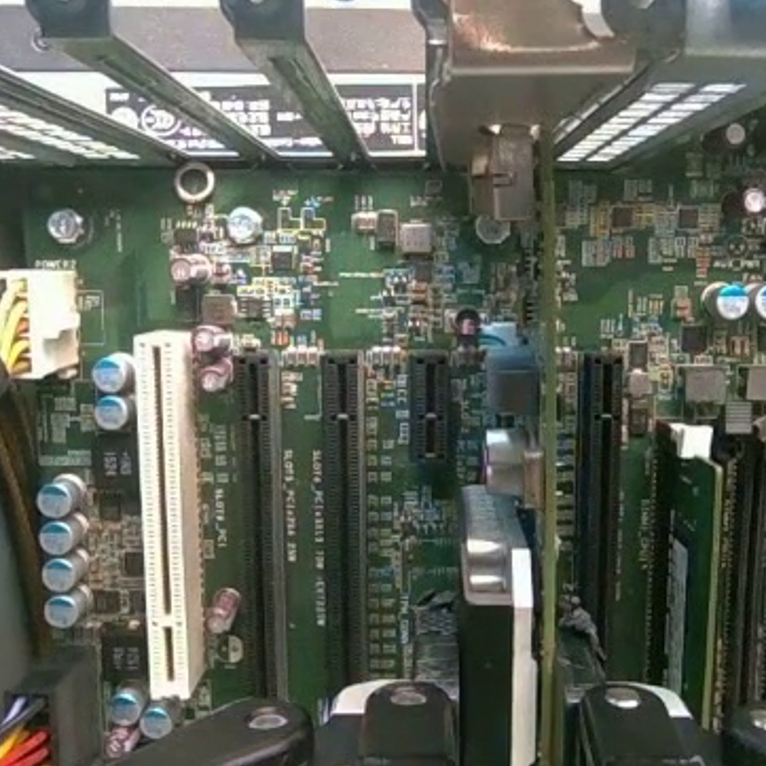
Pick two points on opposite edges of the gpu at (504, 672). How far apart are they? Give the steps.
Physical span ≈ 1.2 cm
Edges: (460, 672), (536, 672)
Span in the image = 536 − 460 = 76 px
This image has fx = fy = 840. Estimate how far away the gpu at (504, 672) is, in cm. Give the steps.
Distance from the camera = focal length × physical span / span in the image = 840 × 1.2 / 76 = 13.3 cm
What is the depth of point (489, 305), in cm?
20.1
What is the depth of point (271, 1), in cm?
8.6
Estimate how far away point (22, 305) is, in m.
0.174
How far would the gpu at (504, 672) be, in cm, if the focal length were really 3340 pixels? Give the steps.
Distance from the camera = focal length × physical span / span in the image = 3340 × 1.2 / 76 = 52.7 cm
